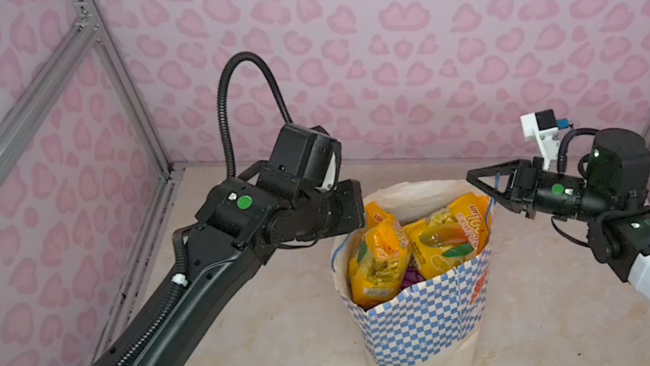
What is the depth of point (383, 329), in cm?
72.5
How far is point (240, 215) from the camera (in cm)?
48.1
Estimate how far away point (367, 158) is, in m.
1.266
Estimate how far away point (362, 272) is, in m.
0.803
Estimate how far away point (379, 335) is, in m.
0.732
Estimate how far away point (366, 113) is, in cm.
114.9
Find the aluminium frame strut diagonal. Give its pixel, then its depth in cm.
(16, 113), 75.0 cm
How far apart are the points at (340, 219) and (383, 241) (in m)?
0.130
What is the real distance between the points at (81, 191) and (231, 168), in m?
0.560
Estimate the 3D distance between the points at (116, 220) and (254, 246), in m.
0.727
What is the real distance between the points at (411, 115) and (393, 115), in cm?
4.2
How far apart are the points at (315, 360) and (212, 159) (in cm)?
60.6
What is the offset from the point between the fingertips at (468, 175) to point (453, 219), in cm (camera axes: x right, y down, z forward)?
0.1, 6.7, 14.1
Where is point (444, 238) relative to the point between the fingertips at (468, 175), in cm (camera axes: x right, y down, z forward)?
-1.8, 10.0, 12.2
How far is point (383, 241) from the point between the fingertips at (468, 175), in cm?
16.0
